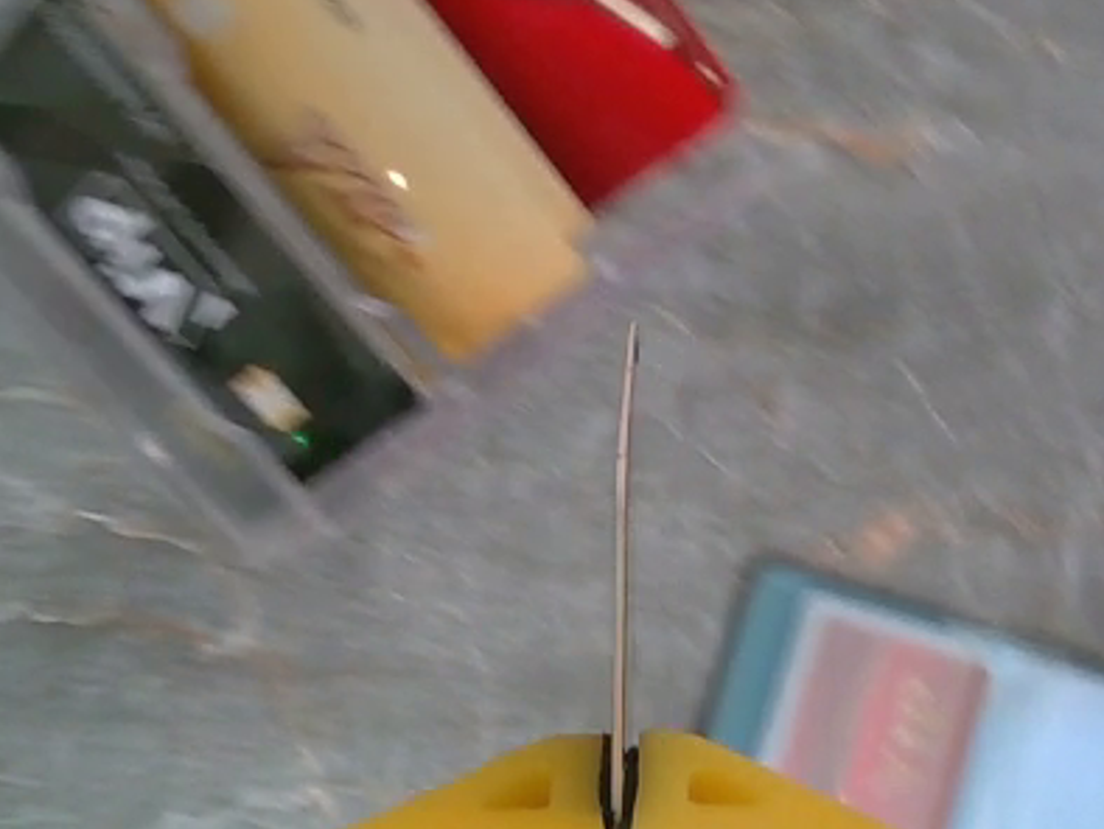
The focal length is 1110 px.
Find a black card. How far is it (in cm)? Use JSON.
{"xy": [121, 183], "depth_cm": 18.7}
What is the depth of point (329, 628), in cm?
23.5
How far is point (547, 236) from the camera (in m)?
0.190
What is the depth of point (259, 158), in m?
0.196
